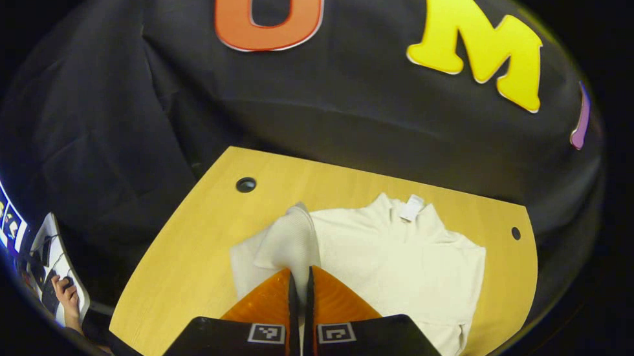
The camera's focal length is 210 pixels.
depth to point [314, 318]:
0.08 m
depth to point [403, 296]:
0.28 m
depth to point [447, 199]:
0.48 m
depth to point [149, 180]:
0.63 m
depth to point [290, 35]:
0.31 m
depth to point [190, 129]:
0.58 m
point [416, 245] distance to camera:
0.37 m
